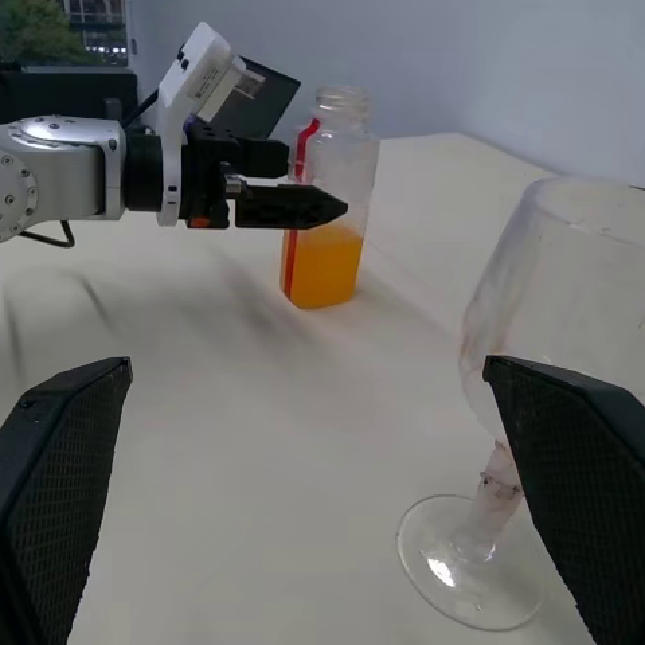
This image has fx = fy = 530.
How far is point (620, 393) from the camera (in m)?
0.077
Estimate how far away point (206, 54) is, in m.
0.308
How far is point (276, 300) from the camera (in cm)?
42.8
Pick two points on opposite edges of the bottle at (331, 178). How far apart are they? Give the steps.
Real span ≈ 16.2 cm
Endpoints: (313, 307), (345, 86)
Span in the image = √((345 − 313)² + (307 − 86)²) = 223 px
